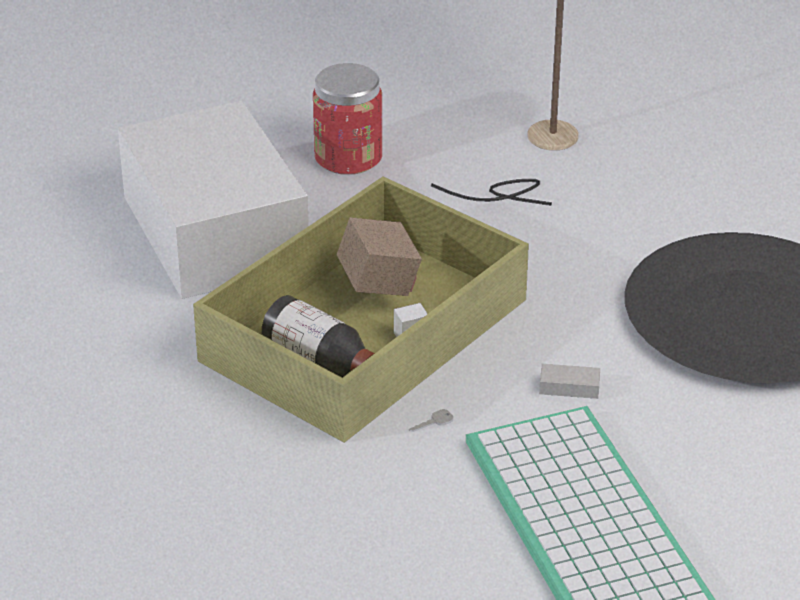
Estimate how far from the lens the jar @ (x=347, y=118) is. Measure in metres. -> 2.30
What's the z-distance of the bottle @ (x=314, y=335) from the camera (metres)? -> 2.03
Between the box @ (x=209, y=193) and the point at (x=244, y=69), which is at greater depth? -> point at (x=244, y=69)
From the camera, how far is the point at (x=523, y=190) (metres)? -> 2.32
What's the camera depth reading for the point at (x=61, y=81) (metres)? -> 2.52
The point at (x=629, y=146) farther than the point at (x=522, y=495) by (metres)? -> 0.51
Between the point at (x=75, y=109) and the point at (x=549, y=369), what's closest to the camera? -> point at (x=549, y=369)
